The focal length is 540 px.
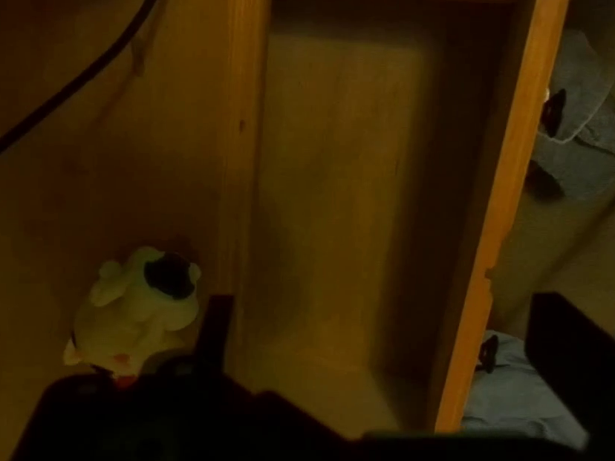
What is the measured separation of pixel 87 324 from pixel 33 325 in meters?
0.109

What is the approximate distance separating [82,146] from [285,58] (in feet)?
0.534

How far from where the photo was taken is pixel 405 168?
0.417 meters

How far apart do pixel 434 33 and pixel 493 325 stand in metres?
0.745

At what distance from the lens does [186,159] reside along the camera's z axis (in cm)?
32.0

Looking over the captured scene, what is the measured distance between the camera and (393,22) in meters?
0.385

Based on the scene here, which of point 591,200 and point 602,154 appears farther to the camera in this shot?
point 591,200

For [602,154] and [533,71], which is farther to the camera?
[602,154]

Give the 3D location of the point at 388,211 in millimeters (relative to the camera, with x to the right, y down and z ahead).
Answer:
(63, -15, 430)

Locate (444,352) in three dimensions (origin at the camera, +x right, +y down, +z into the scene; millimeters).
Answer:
(92, 83, 370)

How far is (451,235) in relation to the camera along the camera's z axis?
42.2cm

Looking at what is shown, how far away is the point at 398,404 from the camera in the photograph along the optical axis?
443mm

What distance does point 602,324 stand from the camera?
0.962 metres

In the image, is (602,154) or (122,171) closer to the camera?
(122,171)

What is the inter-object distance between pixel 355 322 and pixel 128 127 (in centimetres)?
25.0

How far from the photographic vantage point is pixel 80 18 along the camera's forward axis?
31.4 cm

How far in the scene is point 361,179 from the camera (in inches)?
16.85

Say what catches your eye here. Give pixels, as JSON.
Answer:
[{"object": "cable", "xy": [5, 143]}]
